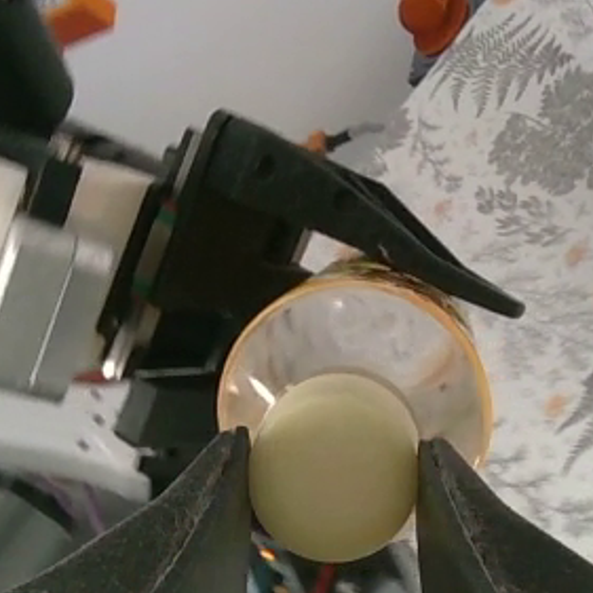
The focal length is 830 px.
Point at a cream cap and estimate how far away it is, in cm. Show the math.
Position in the image: (326, 475)
Opposite edges: (334, 372), (334, 562)
Apparent span = 562 - 372 = 190 px
Physical span ~ 3.3 cm
Distance = focal length * physical span / apparent span = 830 * 3.3 / 190 = 14.4 cm
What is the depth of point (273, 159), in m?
0.24
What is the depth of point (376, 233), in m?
0.27
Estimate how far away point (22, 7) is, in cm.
24.5
